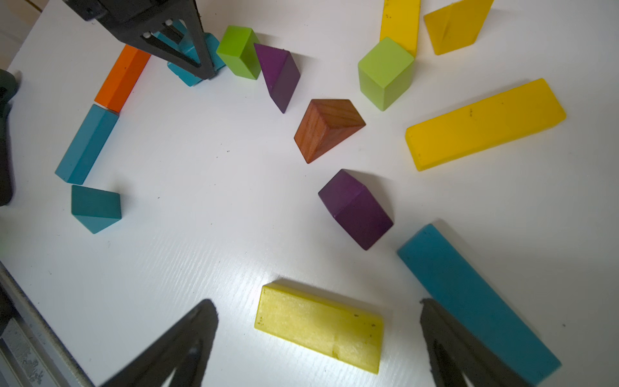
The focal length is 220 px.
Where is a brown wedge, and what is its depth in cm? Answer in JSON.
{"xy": [326, 129], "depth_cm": 16.1}
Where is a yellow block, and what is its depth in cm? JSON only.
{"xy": [320, 327], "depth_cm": 14.8}
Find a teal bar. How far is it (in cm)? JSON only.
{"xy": [475, 301], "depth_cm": 13.1}
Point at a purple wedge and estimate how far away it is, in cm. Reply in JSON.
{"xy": [355, 208], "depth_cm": 14.8}
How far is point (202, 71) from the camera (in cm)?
22.1
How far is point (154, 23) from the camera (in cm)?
16.4
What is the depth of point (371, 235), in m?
0.160
